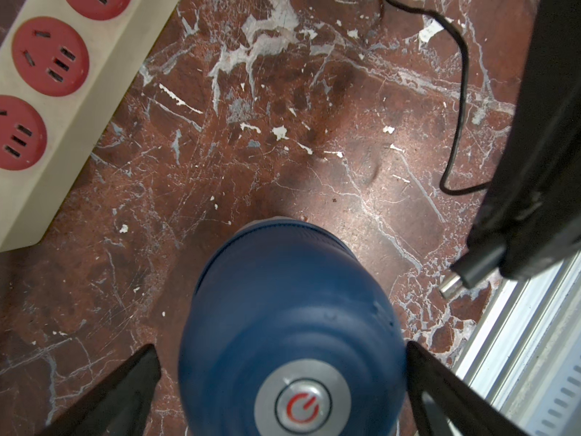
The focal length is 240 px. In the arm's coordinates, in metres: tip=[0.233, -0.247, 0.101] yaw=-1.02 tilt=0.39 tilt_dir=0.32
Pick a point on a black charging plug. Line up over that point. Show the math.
Black charging plug: at (460, 277)
Spot straight below the gripper: (278, 355)
Gap right in the image ≈ 0.052 m
Gap up in the image ≈ 0.035 m
Image right, in the arm's axes = (cos(yaw), sin(yaw)) = (cos(-1.02), sin(-1.02)) = (0.523, -0.852)
Image up, in the arm's axes = (-sin(yaw), cos(yaw)) = (0.852, 0.523)
Move = gap right × image right + gap up × image up = 0.052 × (0.523, -0.852) + 0.035 × (0.852, 0.523) = (0.057, -0.026) m
Goal = tip + move = (0.233, -0.247) + (0.057, -0.026) = (0.290, -0.273) m
Distance to move = √(0.057² + (-0.026)²) = 0.063 m
Already lined up (within 0.02 m)? 0.063 ≥ 0.02, so no
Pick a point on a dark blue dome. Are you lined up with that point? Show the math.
Dark blue dome: at (289, 309)
Spot straight below the gripper: (278, 355)
Gap right in the image ≈ 0.002 m
Gap up in the image ≈ 0.026 m
Image right, in the arm's axes = (cos(yaw), sin(yaw)) = (cos(-1.02), sin(-1.02)) = (0.523, -0.852)
Image up, in the arm's axes = (-sin(yaw), cos(yaw)) = (0.852, 0.523)
Move = gap right × image right + gap up × image up = 0.002 × (0.523, -0.852) + 0.026 × (0.852, 0.523) = (0.023, 0.012) m
Goal = tip + move = (0.233, -0.247) + (0.023, 0.012) = (0.256, -0.235) m
Distance to move = √(0.023² + 0.012²) = 0.026 m
Lined up (within 0.02 m)? 0.026 ≥ 0.02, so no
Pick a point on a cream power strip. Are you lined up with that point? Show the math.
Cream power strip: at (6, 131)
Spot straight below the gripper: (278, 355)
Gap right in the image ≈ -0.140 m
Gap up in the image ≈ 0.089 m
Image right, in the arm's axes = (cos(yaw), sin(yaw)) = (cos(-1.02), sin(-1.02)) = (0.523, -0.852)
Image up, in the arm's axes = (-sin(yaw), cos(yaw)) = (0.852, 0.523)
Move = gap right × image right + gap up × image up = -0.140 × (0.523, -0.852) + 0.089 × (0.852, 0.523) = (0.003, 0.166) m
Goal = tip + move = (0.233, -0.247) + (0.003, 0.166) = (0.236, -0.081) m
Distance to move = √(0.003² + 0.166²) = 0.166 m
Lined up (within 0.02 m)? 0.166 ≥ 0.02, so no
